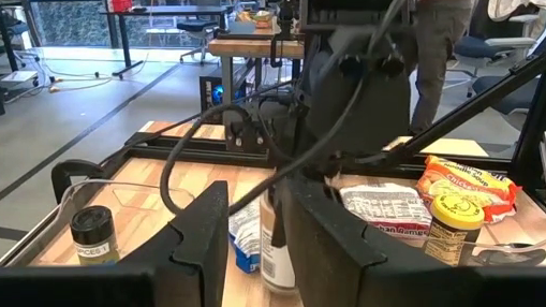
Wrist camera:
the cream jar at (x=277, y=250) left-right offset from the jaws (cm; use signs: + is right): 4
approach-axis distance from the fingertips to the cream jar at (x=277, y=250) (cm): 20
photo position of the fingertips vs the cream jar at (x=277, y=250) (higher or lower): higher
